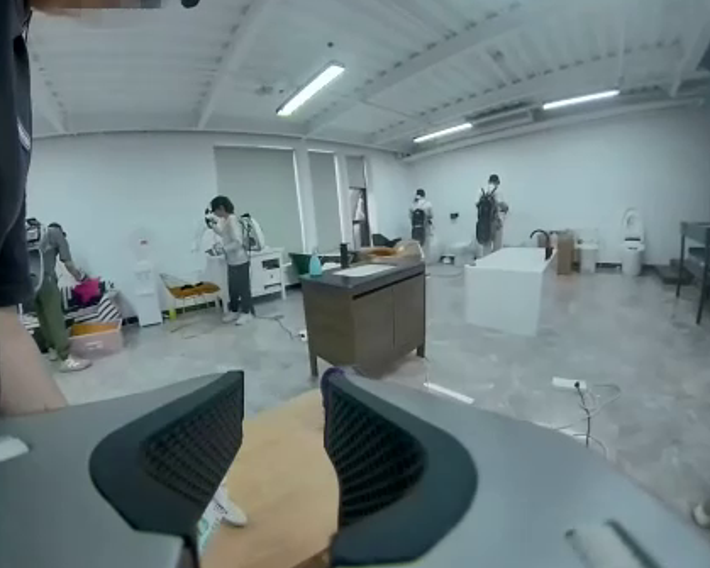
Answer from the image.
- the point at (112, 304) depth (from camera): 2031 millimeters.
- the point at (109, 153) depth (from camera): 2018 millimeters.
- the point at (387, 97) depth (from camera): 3203 millimeters.
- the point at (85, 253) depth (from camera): 2034 millimeters.
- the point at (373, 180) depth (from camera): 5315 millimeters.
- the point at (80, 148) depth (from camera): 1725 millimeters.
